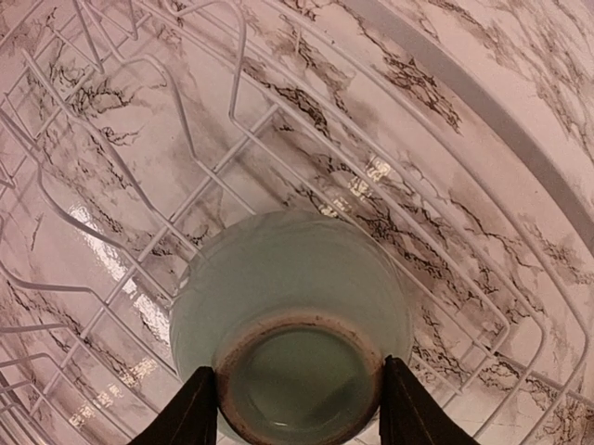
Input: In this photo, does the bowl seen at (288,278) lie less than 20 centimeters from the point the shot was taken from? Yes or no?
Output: Yes.
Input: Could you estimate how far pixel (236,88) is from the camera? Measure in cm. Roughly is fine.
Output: Depth: 18 centimeters.
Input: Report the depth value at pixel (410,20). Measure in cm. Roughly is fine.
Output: Pixel (410,20) sits about 19 centimeters away.
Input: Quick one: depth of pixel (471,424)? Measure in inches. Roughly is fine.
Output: It's roughly 7 inches from the lens.
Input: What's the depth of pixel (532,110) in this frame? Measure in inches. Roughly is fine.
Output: 7 inches, roughly.
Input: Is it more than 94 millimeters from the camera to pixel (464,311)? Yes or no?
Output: Yes.
